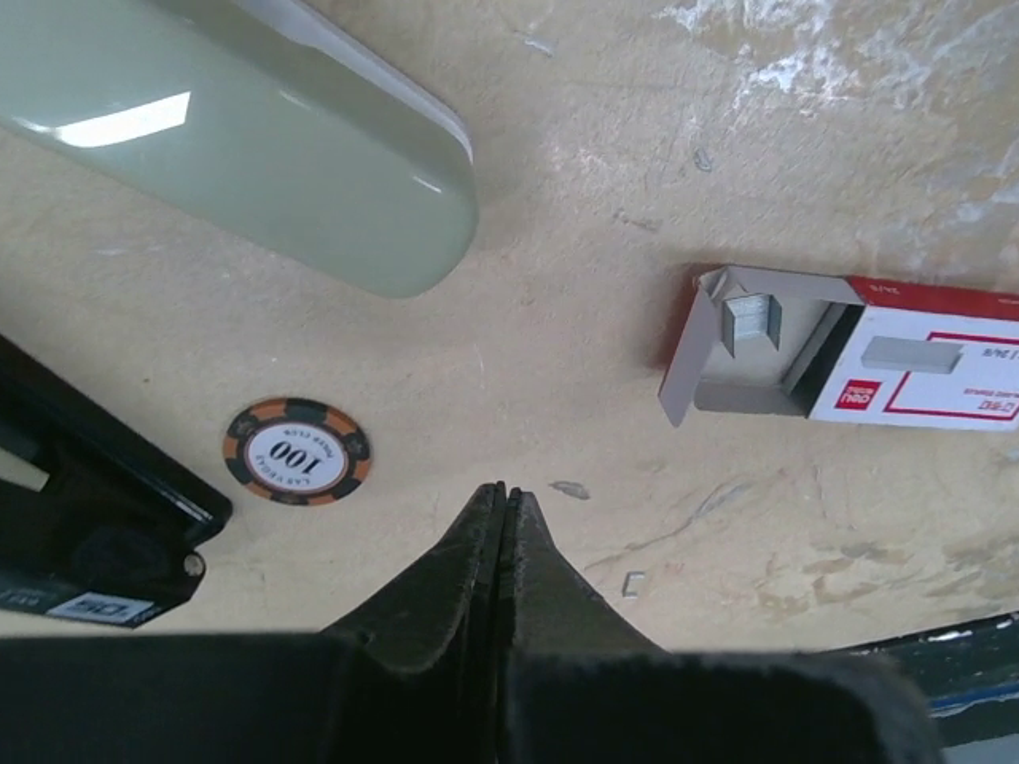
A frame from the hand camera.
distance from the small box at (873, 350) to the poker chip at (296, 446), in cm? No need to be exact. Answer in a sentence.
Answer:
The Euclidean distance from the small box at (873, 350) to the poker chip at (296, 446) measures 16 cm.
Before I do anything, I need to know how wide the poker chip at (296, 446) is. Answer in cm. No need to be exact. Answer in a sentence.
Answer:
The poker chip at (296, 446) has a width of 4 cm.
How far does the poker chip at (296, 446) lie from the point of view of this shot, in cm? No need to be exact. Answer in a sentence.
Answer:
From the viewpoint of this photo, the poker chip at (296, 446) is 19 cm away.
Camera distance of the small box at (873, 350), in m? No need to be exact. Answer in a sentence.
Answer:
The z-distance from the camera to the small box at (873, 350) is 0.17 m.
